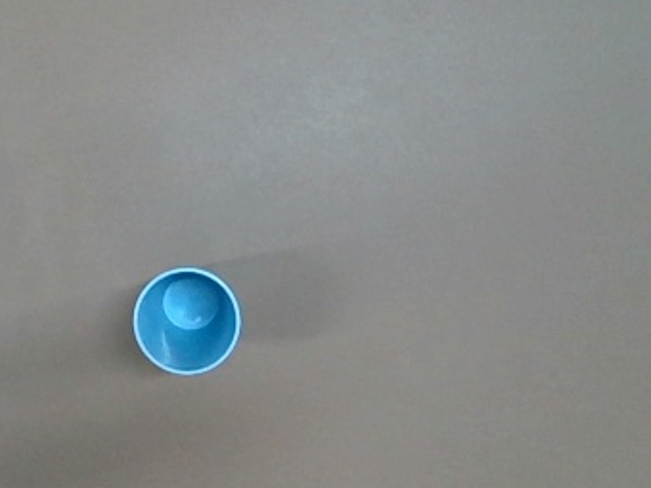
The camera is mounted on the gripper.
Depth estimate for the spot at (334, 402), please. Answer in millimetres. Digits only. 655
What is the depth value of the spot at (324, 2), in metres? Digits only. 0.629
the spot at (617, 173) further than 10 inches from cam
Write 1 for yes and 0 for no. 1
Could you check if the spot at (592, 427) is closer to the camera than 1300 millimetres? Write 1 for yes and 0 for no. 1
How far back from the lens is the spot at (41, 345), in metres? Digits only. 0.619
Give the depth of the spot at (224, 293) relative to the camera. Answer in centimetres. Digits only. 61.6
